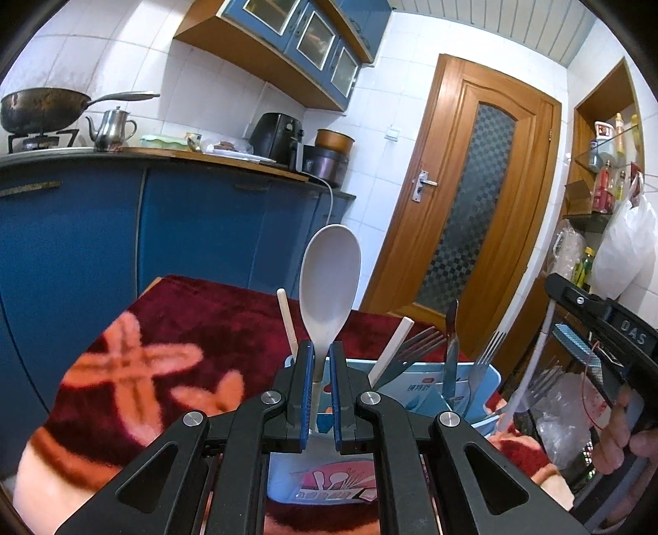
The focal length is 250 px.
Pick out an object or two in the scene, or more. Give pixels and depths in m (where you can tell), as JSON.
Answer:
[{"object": "wooden door", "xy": [469, 214], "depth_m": 1.190}, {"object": "light blue utensil caddy", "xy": [415, 387], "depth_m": 0.179}, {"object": "knife", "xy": [451, 346], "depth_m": 0.161}, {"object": "wok", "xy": [41, 111]}, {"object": "pale grey spoon", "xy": [329, 284], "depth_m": 0.123}, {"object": "dark red patterned cloth", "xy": [123, 358], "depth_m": 0.191}]

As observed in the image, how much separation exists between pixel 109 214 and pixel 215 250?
0.371 metres

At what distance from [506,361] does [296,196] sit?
1343 mm

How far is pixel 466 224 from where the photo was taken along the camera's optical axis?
3.969 feet

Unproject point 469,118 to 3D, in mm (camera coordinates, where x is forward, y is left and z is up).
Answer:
(1020, -812, 905)

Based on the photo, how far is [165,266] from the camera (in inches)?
22.58

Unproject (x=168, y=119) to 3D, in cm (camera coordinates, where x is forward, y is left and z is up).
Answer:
(74.6, 64.1, 67.2)

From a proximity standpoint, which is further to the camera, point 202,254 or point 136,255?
point 202,254

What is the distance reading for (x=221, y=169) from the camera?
0.600 metres

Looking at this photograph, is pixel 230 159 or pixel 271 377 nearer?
pixel 271 377

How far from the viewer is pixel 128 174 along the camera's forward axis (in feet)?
1.235

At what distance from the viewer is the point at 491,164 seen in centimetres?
106.6

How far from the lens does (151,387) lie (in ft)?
0.594

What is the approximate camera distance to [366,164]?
1.412 meters

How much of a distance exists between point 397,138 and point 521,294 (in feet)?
3.851

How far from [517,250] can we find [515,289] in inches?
9.02

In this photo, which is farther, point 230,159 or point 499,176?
point 499,176

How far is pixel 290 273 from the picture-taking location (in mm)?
1241
